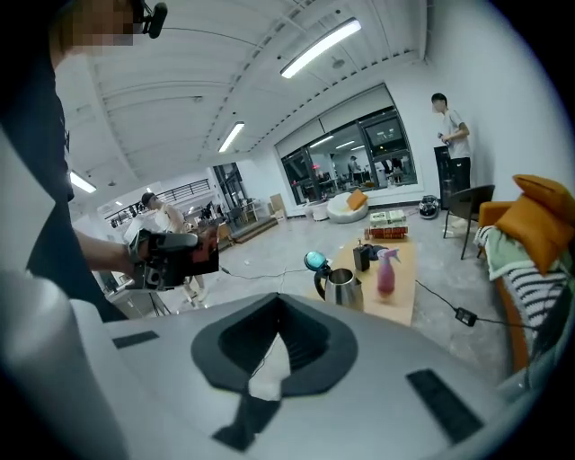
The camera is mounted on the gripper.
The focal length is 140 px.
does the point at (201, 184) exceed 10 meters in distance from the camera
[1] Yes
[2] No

2

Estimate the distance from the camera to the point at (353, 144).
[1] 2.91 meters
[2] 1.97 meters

1

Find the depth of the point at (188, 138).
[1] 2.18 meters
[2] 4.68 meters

1

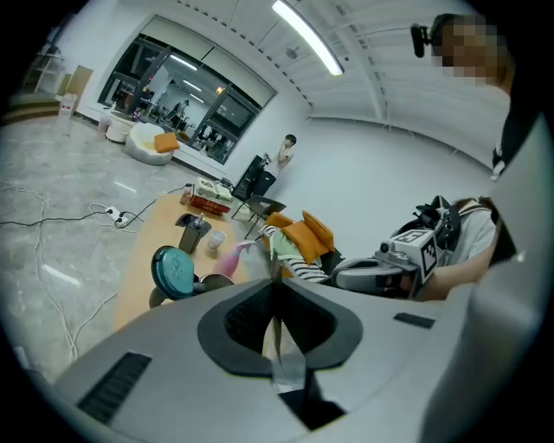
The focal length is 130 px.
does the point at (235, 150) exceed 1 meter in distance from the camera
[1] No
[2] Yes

2

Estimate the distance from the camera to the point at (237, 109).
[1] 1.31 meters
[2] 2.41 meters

2

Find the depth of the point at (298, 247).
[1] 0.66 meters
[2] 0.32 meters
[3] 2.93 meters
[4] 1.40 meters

4

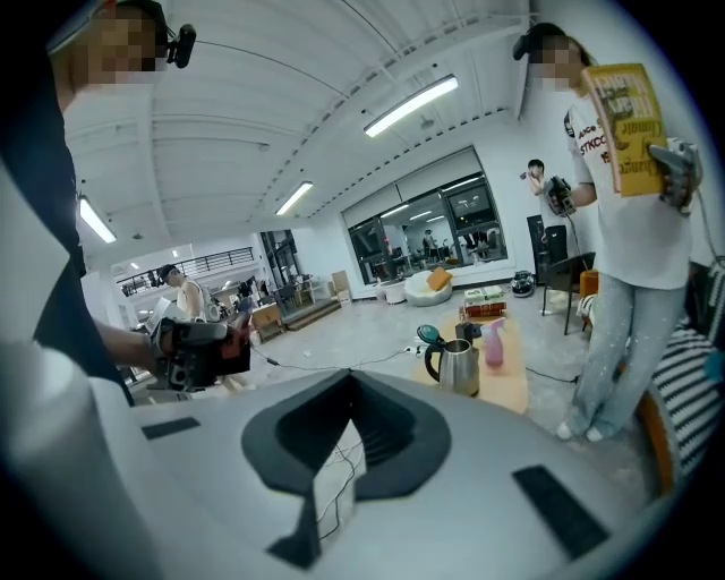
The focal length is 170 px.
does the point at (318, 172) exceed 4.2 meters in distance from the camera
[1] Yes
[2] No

2

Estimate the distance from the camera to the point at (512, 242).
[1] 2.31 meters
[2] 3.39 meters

1

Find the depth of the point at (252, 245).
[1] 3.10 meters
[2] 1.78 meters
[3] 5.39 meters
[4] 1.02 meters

3

